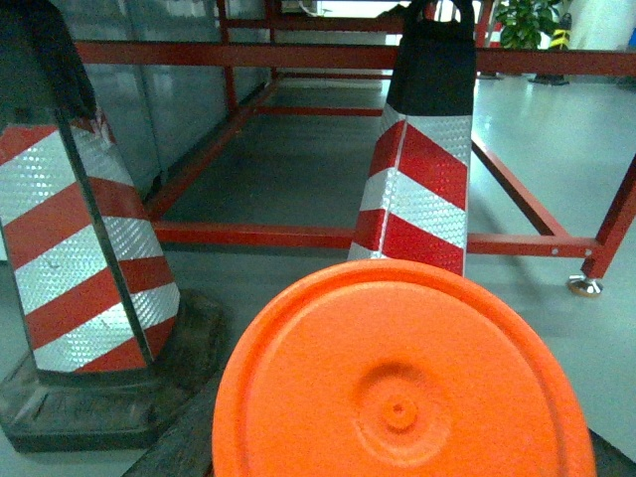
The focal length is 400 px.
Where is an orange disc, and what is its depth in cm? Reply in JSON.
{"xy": [402, 383], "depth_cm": 6.6}
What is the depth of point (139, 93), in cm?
128.7
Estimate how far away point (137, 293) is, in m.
0.640
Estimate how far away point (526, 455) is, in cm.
6.2
